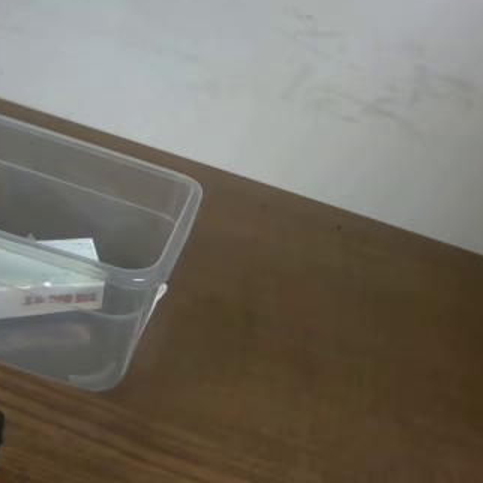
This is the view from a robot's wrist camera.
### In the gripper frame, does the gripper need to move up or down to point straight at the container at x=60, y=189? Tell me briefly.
Move down.

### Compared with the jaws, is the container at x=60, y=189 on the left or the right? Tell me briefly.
I'd say left.

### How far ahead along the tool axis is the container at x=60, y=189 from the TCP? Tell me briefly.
Close to 267 millimetres.

